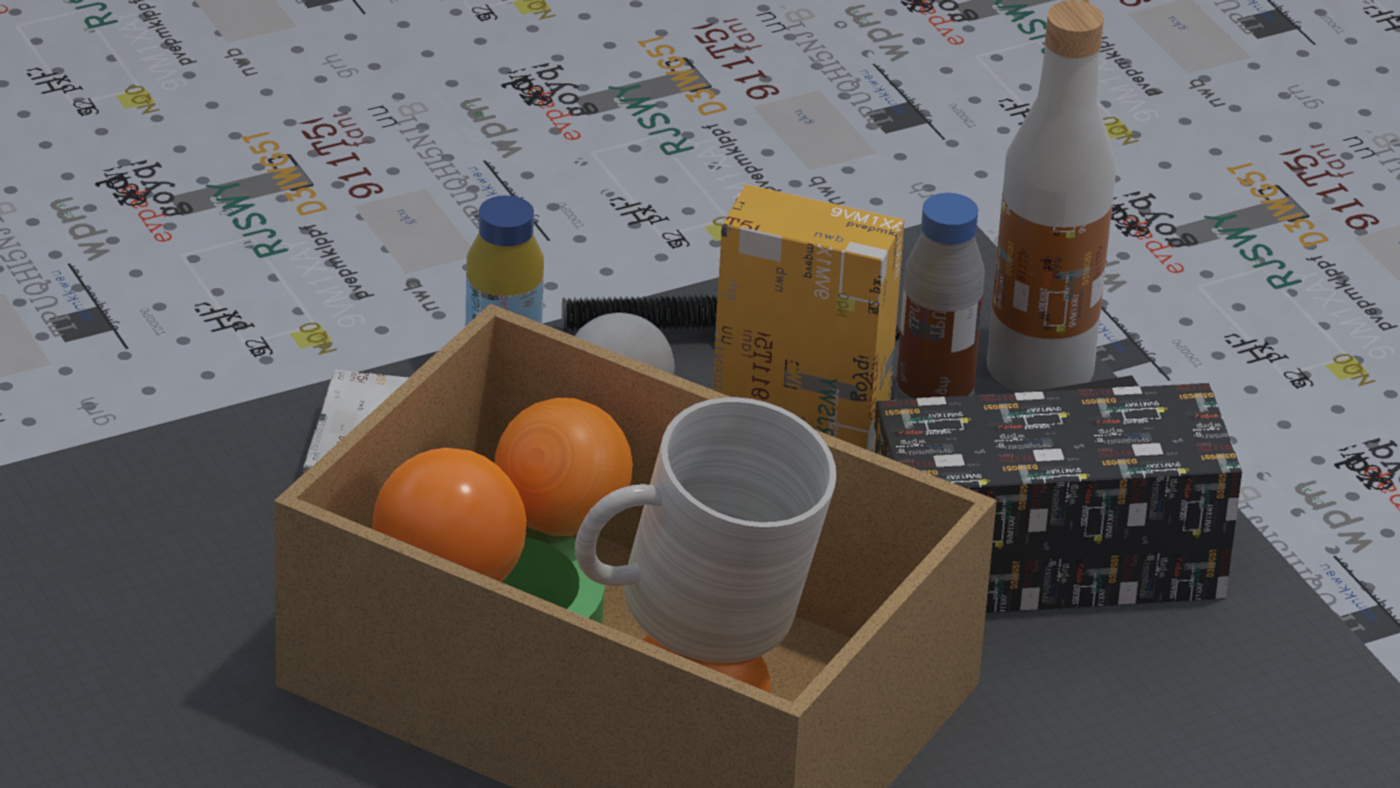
[request] Please tell me the depth of the mug at column 720, row 529 as seen from the camera. Give it in m.
[reply] Its depth is about 2.54 m.
[request] Measure the mug at column 720, row 529 to pixel column 617, row 285, straight line. Give it in m.
[reply] Best guess: 1.56 m.
[request] what depth is the bottle at column 1055, row 218 at
Give it in m.
[reply] 2.84 m or so.
[request] At what distance from the camera does pixel column 812, row 333 appear (m)?
[reply] About 2.76 m from the camera.
